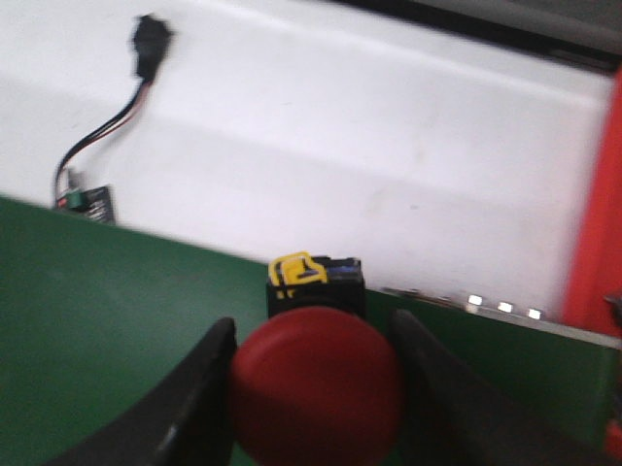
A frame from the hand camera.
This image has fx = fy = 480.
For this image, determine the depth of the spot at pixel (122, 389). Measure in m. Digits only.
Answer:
0.223
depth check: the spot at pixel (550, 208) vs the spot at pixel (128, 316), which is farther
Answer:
spot at pixel (550, 208)
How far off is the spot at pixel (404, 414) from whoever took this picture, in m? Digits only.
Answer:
0.093
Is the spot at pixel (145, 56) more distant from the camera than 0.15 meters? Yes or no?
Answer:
yes
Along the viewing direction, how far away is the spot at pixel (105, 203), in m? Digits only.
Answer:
0.299
